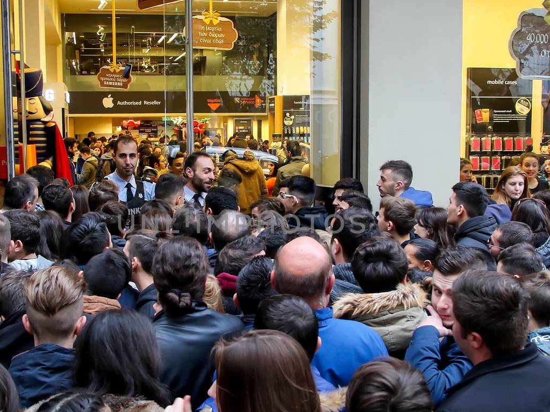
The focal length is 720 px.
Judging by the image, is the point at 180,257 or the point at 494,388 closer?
the point at 494,388

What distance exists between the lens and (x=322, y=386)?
8.43 ft

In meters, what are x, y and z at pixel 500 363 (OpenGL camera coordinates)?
(0.73, -0.51, -2.36)

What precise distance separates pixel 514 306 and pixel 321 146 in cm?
582

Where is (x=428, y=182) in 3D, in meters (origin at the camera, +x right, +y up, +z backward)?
(1.57, 0.24, -7.44)

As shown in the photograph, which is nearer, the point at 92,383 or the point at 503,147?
the point at 92,383

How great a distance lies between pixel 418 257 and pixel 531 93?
515cm

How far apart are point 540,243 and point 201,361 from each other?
2.85 m

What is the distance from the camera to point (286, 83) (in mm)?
8448

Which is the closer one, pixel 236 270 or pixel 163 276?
pixel 163 276

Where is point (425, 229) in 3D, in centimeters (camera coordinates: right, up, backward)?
(106, -17, -512)

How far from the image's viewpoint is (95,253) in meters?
4.30

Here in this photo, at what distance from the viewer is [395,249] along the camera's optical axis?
340 centimetres

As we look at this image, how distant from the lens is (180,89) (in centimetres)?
857

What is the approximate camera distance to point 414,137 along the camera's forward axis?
7.41m

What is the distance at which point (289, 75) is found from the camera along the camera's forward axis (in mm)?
8405

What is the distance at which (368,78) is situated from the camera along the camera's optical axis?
288 inches

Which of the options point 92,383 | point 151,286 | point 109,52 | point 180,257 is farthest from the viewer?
point 109,52

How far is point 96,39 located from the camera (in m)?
18.7

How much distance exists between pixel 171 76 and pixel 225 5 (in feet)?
3.54

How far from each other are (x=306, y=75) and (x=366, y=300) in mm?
5413

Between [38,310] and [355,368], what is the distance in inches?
49.9

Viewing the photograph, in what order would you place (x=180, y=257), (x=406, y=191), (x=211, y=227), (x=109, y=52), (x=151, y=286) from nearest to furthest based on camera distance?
(x=180, y=257) → (x=151, y=286) → (x=211, y=227) → (x=406, y=191) → (x=109, y=52)
